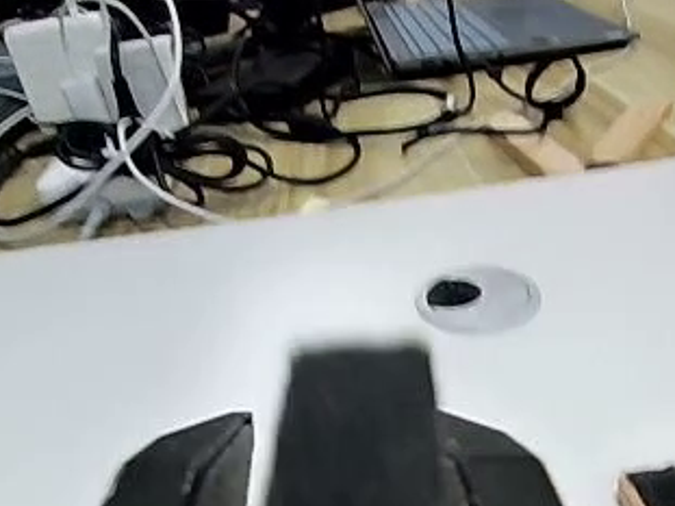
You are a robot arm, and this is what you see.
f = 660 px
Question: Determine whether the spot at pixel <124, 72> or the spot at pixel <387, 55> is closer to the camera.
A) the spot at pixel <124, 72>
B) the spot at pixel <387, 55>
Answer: A) the spot at pixel <124, 72>

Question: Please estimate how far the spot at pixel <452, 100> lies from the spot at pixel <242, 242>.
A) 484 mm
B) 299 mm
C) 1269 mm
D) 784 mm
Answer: B) 299 mm

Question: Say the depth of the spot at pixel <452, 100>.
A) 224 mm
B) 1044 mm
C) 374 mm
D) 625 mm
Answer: D) 625 mm

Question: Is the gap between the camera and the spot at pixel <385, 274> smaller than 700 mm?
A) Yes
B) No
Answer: A) Yes

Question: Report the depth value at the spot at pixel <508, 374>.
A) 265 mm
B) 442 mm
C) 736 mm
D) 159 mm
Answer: A) 265 mm

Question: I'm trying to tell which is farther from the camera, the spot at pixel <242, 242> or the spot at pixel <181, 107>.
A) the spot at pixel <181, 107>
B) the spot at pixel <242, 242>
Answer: A) the spot at pixel <181, 107>

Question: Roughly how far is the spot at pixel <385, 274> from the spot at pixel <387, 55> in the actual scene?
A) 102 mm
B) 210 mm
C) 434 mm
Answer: C) 434 mm

